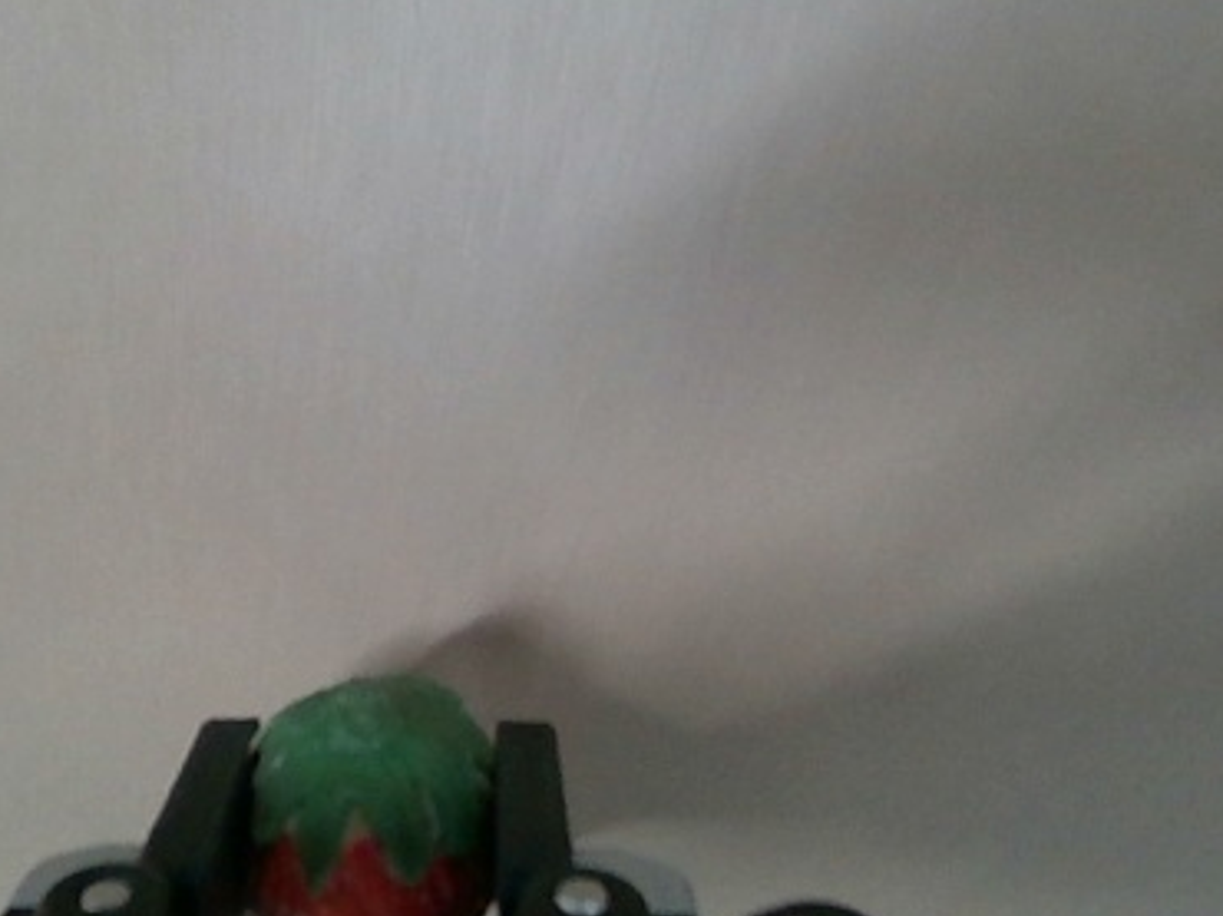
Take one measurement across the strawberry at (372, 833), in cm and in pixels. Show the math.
Physical size ≈ 2.5 cm
Endpoints: (256, 833), (487, 833)
Size in pixels = 487 - 256 = 231 px
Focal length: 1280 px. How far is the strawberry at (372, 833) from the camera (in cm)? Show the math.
Depth = focal length × physical size / size in pixels = 1280 × 2.5 / 231 = 13.9 cm
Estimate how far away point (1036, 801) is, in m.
0.152
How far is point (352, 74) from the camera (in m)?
0.164
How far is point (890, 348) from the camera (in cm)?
14.8
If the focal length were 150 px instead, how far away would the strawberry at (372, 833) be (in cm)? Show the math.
Depth = focal length × physical size / size in pixels = 150 × 2.5 / 231 = 1.6 cm
